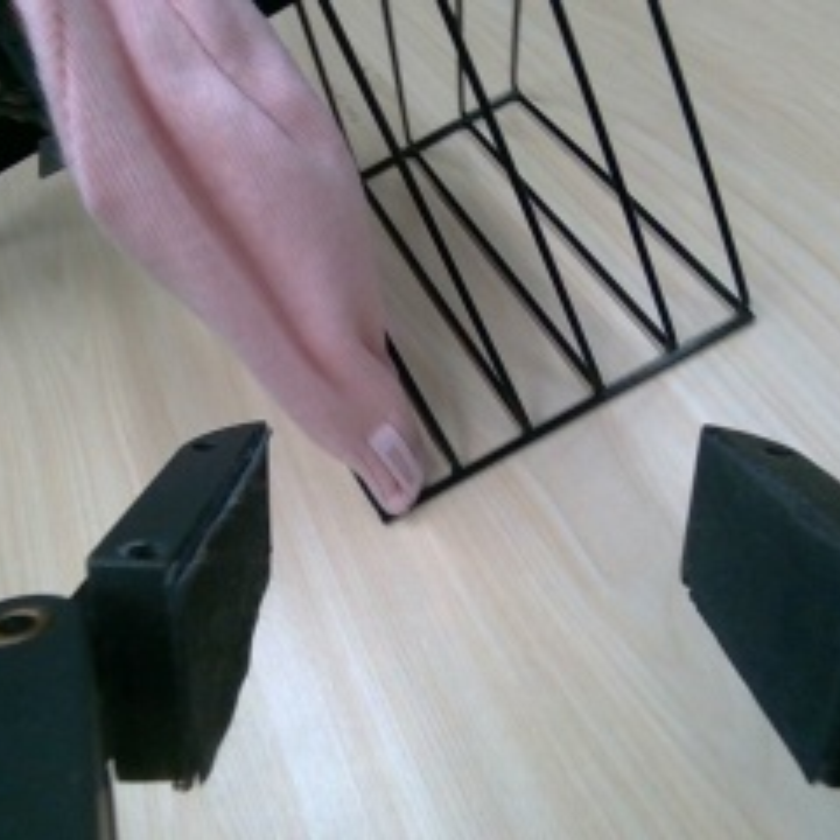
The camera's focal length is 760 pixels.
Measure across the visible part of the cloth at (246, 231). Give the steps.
Physical size ≈ 6.2 cm
Edge pixels: (168, 286), (352, 158)
Size in pixels = √((352 - 168)² + (286 - 158)²) = 224 px
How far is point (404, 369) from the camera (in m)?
0.325
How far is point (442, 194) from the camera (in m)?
0.374
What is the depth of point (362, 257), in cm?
22.3
